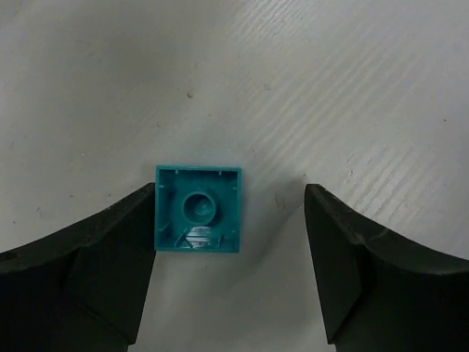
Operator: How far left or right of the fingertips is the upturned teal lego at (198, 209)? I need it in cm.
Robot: My estimate is 1.5 cm to the left.
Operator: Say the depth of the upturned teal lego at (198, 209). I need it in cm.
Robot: It's about 14.2 cm away.
